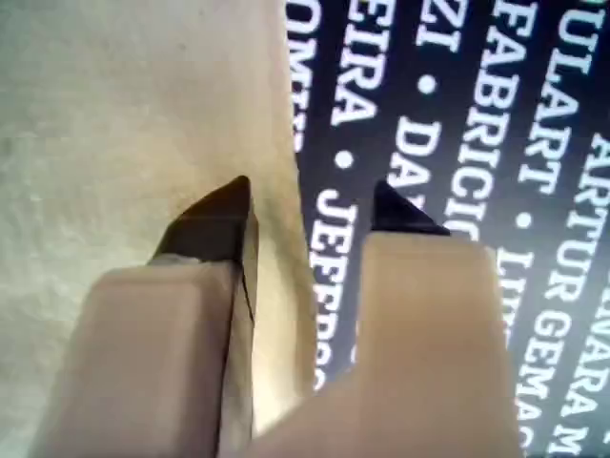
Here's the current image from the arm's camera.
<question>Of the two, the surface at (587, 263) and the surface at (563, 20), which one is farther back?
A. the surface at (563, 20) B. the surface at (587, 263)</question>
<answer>B</answer>
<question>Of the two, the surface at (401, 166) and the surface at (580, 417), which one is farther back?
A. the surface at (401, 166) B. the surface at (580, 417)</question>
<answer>B</answer>
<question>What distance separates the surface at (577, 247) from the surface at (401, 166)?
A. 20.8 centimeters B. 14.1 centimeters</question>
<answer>B</answer>
